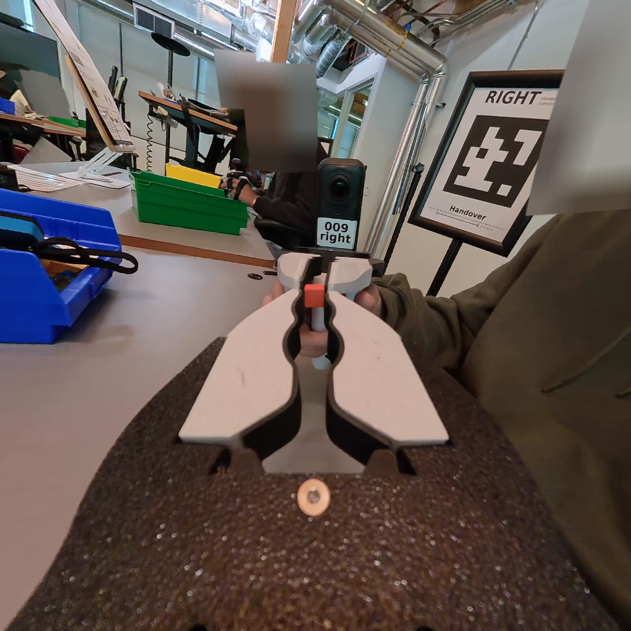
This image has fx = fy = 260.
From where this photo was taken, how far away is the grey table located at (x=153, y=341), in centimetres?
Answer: 32.1 cm
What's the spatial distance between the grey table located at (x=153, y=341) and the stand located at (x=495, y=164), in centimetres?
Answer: 70.6 cm
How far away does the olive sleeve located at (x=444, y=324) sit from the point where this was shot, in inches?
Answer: 15.6 in
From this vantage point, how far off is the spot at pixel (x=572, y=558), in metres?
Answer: 0.190 m
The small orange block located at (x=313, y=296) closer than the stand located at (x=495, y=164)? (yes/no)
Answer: Yes
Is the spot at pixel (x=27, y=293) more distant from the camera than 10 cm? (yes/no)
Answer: Yes
